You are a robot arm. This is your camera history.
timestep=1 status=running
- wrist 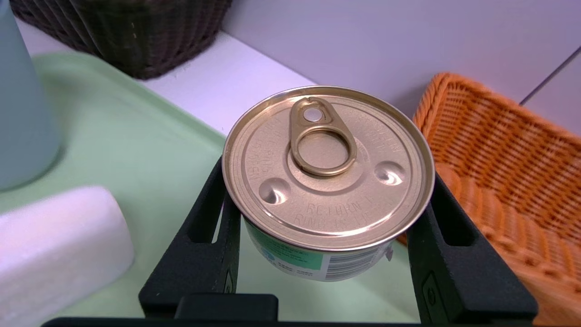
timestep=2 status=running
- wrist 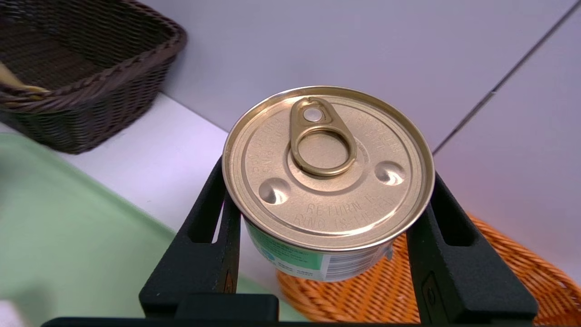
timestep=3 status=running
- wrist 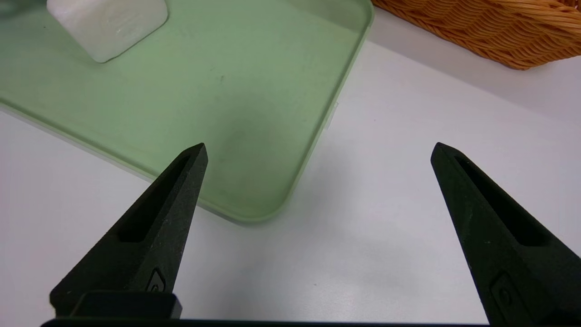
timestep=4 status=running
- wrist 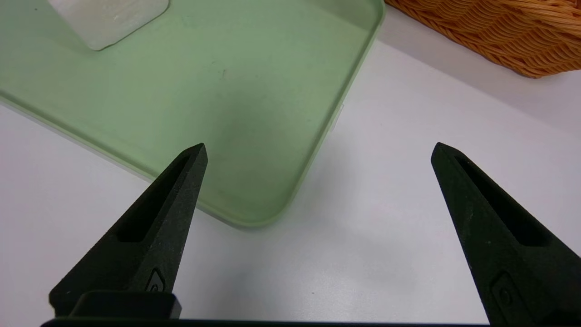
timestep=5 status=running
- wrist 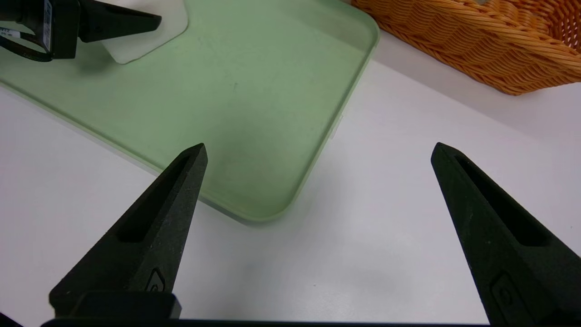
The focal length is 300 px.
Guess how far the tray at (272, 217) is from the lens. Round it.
approximately 10 inches
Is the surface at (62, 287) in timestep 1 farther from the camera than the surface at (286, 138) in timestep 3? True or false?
false
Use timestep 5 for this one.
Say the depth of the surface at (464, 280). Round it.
approximately 10 inches
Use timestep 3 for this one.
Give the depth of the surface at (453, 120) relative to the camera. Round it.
approximately 11 inches
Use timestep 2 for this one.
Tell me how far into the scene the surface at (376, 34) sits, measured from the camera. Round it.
approximately 10 inches
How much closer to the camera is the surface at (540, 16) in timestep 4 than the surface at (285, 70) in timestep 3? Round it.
3 inches
